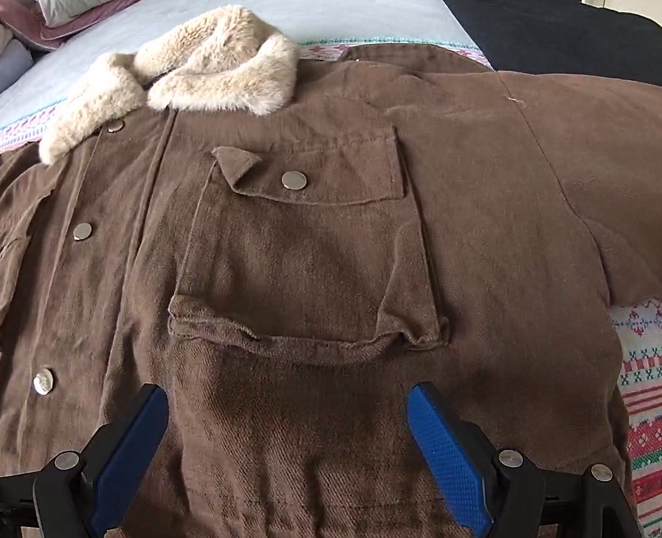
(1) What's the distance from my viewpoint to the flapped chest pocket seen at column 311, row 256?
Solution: 6.0 inches
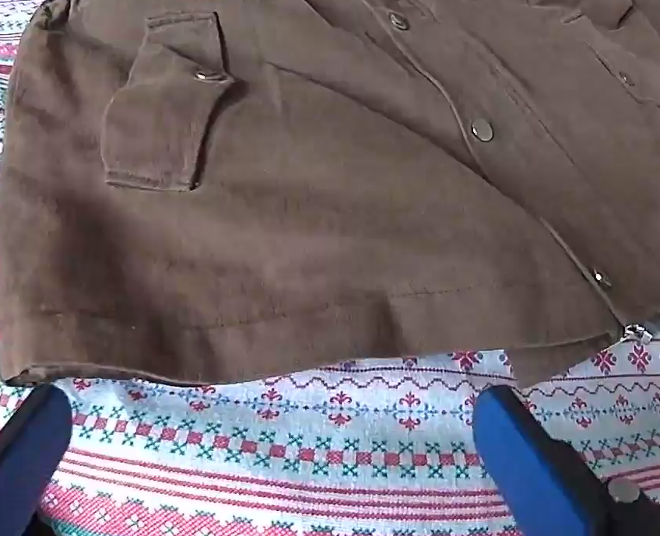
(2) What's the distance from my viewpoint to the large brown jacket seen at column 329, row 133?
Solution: 9.7 inches
